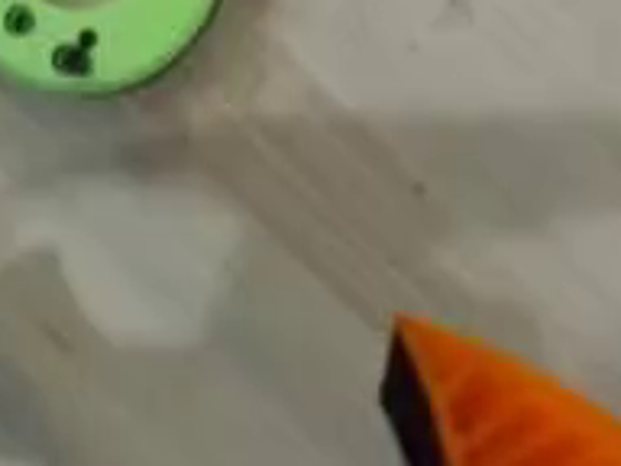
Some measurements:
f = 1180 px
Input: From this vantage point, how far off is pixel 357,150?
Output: The depth is 395 mm.
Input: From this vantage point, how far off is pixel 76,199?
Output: The depth is 386 mm.
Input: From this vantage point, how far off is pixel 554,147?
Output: The depth is 401 mm.
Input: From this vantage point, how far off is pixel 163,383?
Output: The depth is 395 mm.
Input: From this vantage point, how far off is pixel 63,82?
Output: The depth is 364 mm.
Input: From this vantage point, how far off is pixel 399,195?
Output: The depth is 398 mm.
